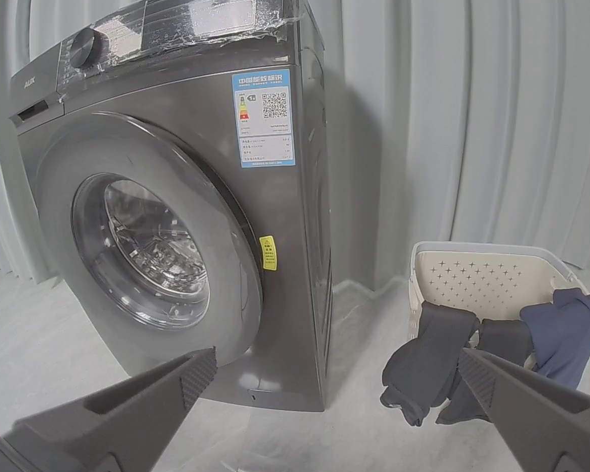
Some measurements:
What's the depth of the dark grey garment at x=428, y=357 in this frame, in millimeters? Leave out the unit.
=> 395
What's the depth of pixel x=97, y=270 in this frame, in millimeters? Leave out the unit.
=> 470
What's the depth of the laundry basket at x=491, y=278 in this frame, in millimeters? Leave out the unit.
=> 559
What's the depth of pixel x=305, y=255 in this frame, in millimeters? Leave out the unit.
=> 358
